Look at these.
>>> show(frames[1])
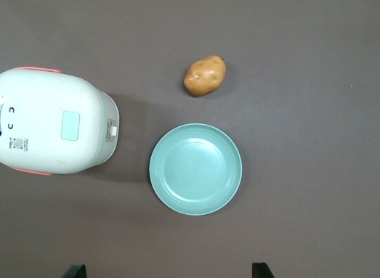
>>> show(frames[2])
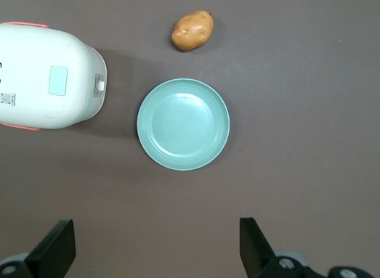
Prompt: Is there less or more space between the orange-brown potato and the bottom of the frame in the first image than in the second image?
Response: Less

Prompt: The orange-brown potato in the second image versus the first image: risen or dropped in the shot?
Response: Risen

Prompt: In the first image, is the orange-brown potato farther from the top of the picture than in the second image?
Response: Yes

